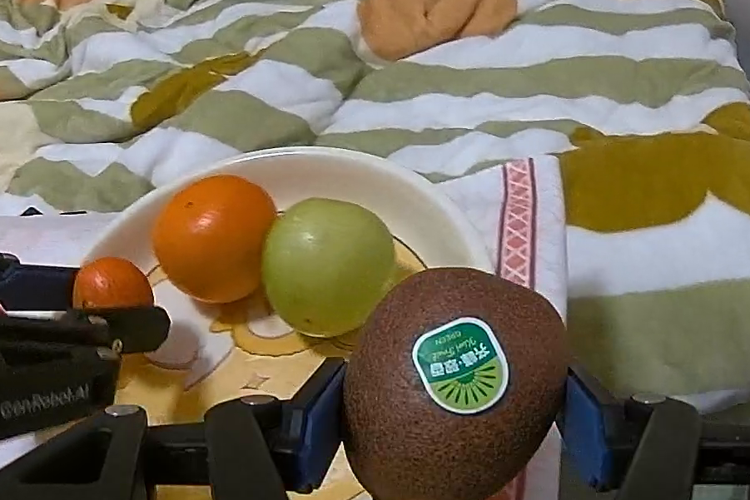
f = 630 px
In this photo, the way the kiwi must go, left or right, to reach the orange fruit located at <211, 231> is left.
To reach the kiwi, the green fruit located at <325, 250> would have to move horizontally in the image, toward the right.
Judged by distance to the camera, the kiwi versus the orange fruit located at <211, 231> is closer.
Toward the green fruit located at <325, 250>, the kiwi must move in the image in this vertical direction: up.
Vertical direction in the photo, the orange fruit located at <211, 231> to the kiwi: down.
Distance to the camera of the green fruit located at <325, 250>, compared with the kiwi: farther.
